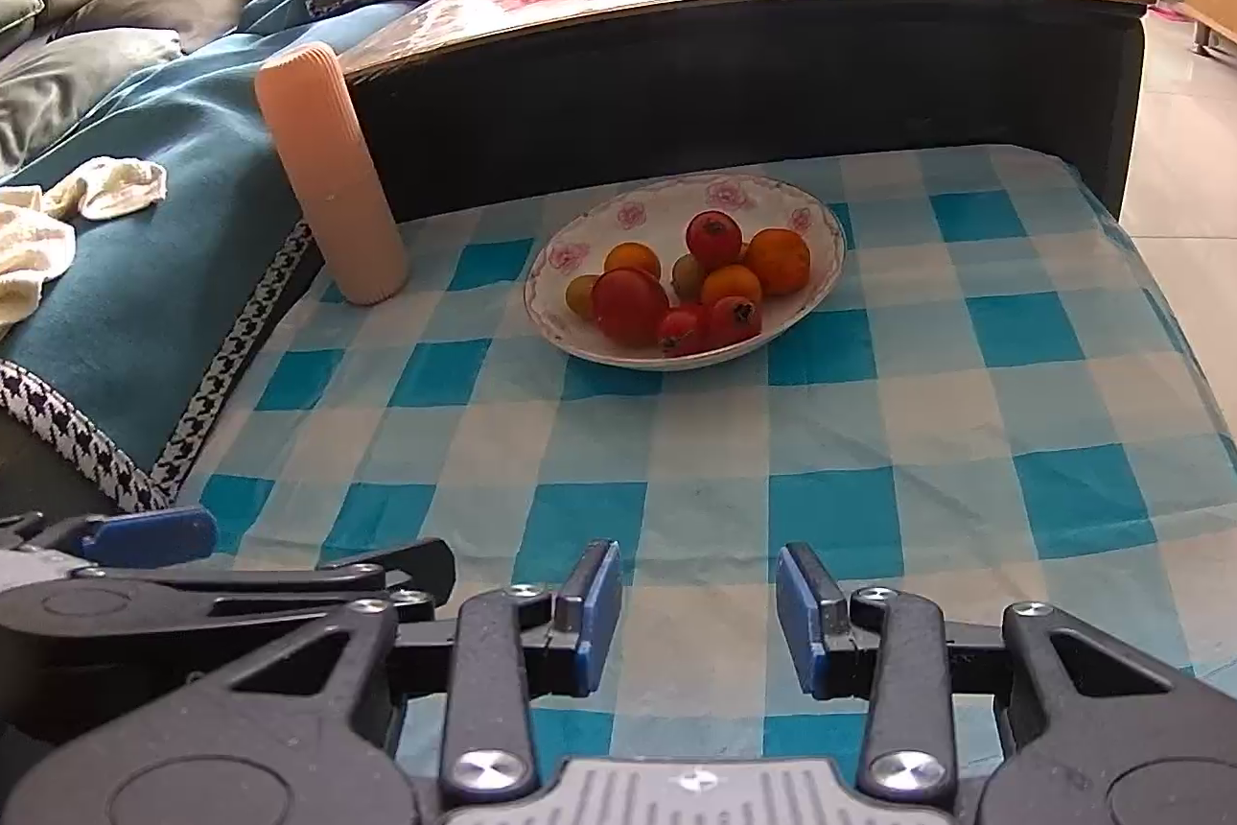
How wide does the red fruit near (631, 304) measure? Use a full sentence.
The physical width of the red fruit near (631, 304) comes out to 4.0 cm.

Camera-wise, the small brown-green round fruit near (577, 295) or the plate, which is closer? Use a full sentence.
Between the small brown-green round fruit near (577, 295) and the plate, the lens is nearest to the small brown-green round fruit.

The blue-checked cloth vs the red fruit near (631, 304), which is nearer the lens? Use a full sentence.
From the camera's viewpoint, the closer of the blue-checked cloth and the red fruit near (631, 304) is the blue-checked cloth.

